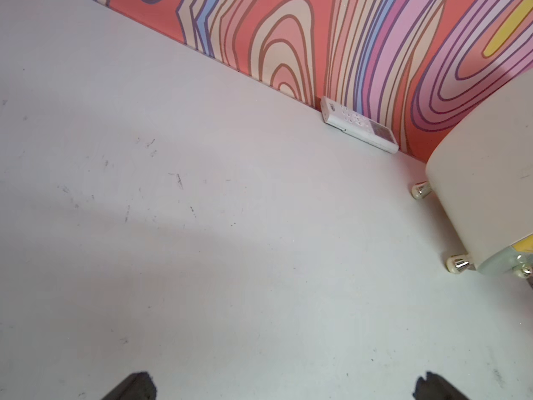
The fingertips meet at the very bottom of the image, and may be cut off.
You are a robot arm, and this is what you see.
the white remote near (341, 118) forward distance from tips along the approach axis - 412 mm
the white remote near (341, 118) L/R of the jaws - Right
up/down move to align with the white remote near (341, 118) (tool frame) - Up 31 mm
